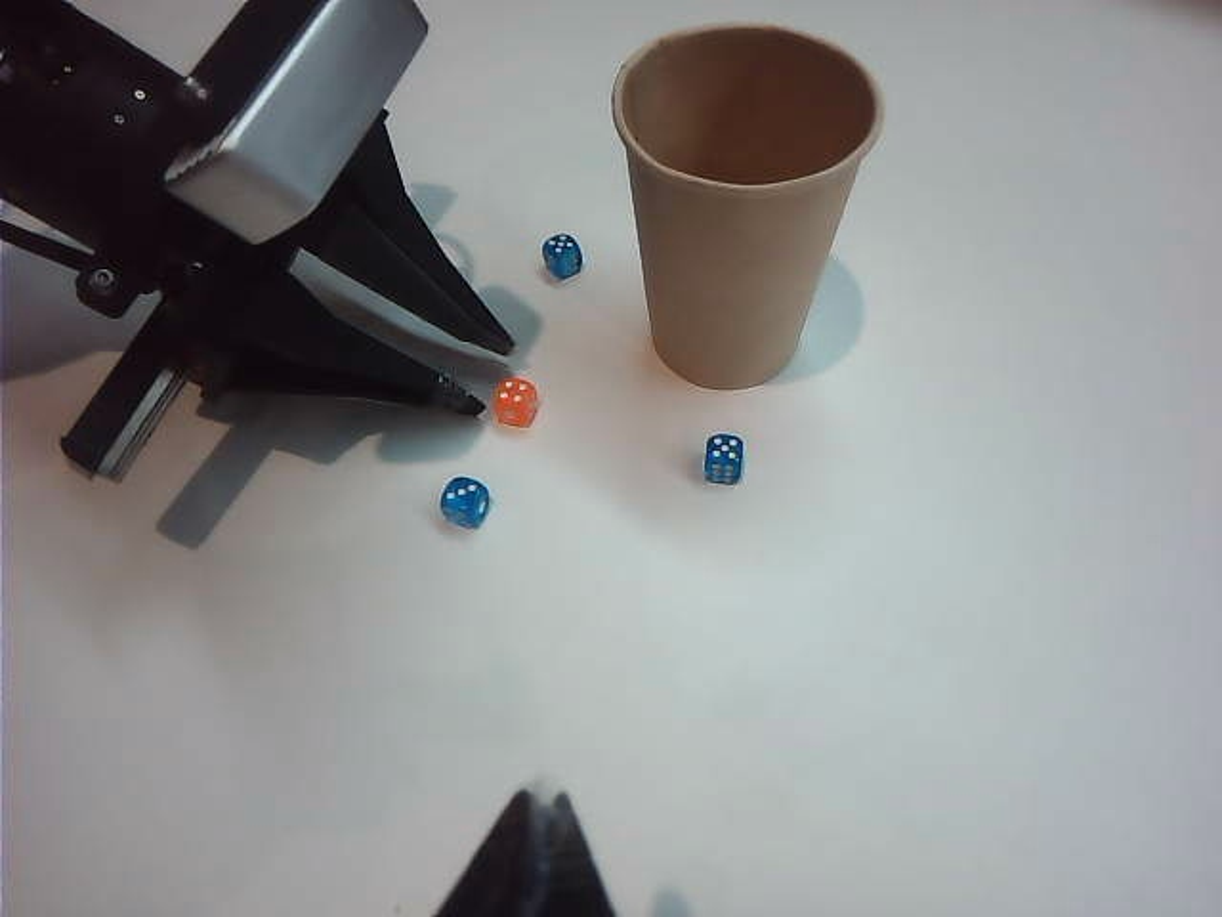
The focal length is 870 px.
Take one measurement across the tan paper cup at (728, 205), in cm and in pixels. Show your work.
Actual span ≈ 6.2 cm
Endpoints: (636, 222), (852, 184)
Span in the image = sqrt((852 - 636)^2 + (222 - 184)^2) = 219 px
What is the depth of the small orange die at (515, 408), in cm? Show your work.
Actual span ≈ 1.7 cm
Endpoints: (515, 377), (515, 426)
Span in the image = 426 - 377 = 49 px
Depth = focal length * actual span / span in the image = 870 * 1.7 / 49 = 30.2 cm
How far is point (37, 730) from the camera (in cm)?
24.2
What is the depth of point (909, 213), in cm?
34.7
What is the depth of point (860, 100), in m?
0.249
